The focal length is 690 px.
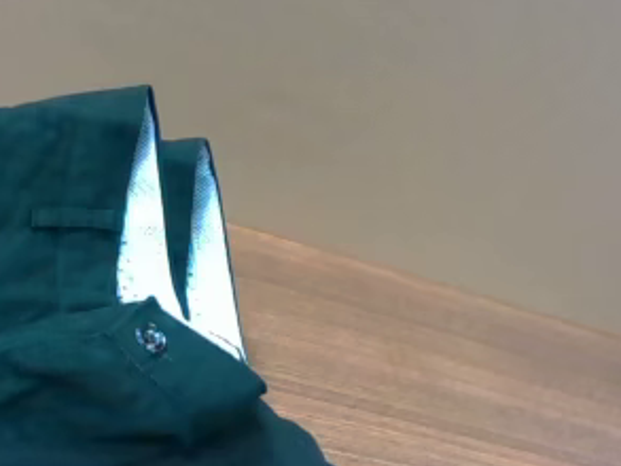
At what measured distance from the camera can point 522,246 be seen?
0.659 m

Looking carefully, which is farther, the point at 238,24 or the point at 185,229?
the point at 238,24

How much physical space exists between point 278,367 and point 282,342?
31 mm

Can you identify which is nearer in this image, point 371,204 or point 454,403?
point 454,403

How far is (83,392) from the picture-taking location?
0.249 m

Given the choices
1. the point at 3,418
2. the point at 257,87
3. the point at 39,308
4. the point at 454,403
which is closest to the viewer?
the point at 3,418

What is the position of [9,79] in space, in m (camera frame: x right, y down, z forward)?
(-0.248, -0.127, 0.550)

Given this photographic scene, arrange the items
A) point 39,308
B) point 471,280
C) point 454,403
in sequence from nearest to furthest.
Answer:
point 39,308
point 454,403
point 471,280

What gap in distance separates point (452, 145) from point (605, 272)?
0.202 meters

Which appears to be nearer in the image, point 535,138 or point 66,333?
point 66,333

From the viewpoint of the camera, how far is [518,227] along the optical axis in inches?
25.59

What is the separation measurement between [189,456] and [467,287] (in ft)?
1.431

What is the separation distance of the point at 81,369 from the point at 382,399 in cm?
25.5

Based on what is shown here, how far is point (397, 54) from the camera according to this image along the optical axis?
0.572m

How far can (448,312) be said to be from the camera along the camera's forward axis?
618 millimetres

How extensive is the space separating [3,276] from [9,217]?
0.033 m

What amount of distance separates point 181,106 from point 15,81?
0.451 ft

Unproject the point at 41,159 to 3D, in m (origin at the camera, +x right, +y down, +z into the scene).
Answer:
(-0.138, -0.038, 0.341)

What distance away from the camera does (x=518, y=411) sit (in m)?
0.512

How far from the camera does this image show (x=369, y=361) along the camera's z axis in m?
0.498

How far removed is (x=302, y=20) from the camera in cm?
55.3

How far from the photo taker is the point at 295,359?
46.4 centimetres

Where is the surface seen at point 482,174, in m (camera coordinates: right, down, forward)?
(0.146, -0.049, 0.624)
